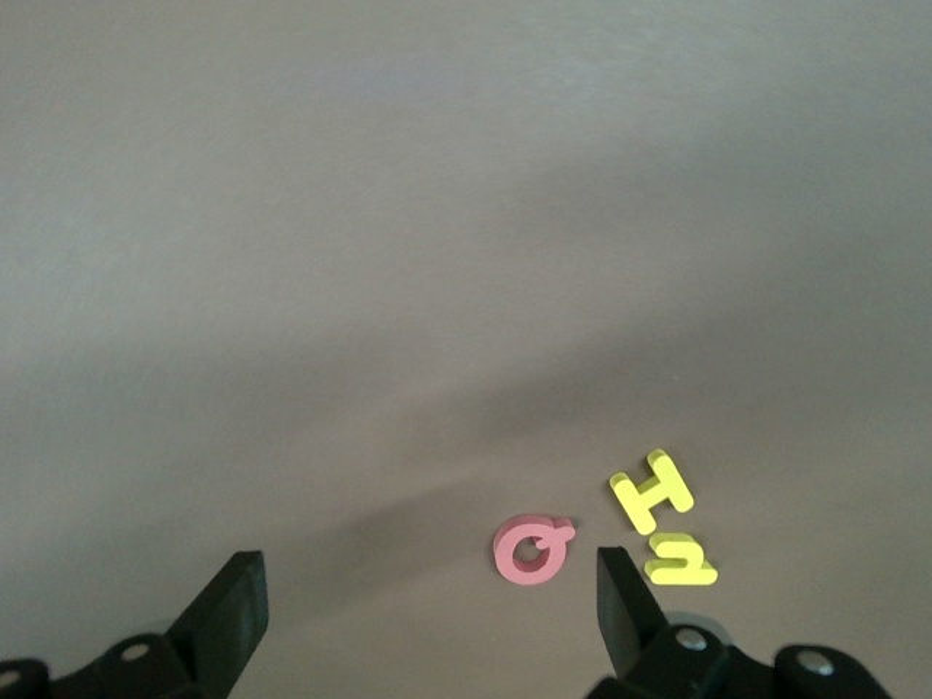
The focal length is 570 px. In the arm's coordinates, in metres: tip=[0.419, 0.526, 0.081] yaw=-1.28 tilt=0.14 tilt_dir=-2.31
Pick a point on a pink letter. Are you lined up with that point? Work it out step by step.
Pink letter: at (548, 532)
Going straight down, the gripper lands at: (428, 444)
Gap right in the image ~ 0.052 m
Gap up in the image ~ -0.042 m
Image right, in the arm's axes = (cos(yaw), sin(yaw)) = (cos(-1.28), sin(-1.28)) = (0.287, -0.958)
Image up, in the arm's axes = (-sin(yaw), cos(yaw)) = (0.958, 0.287)
Move = gap right * image right + gap up * image up = 0.052 * (0.287, -0.958) + (-0.042) * (0.958, 0.287) = (-0.025, -0.062) m
Target = tip + move = (0.419, 0.526) + (-0.025, -0.062) = (0.394, 0.464) m
Distance to move = sqrt((-0.025)**2 + (-0.062)**2) = 0.067 m
Lined up (within 0.02 m)? 0.067 >= 0.02, so no
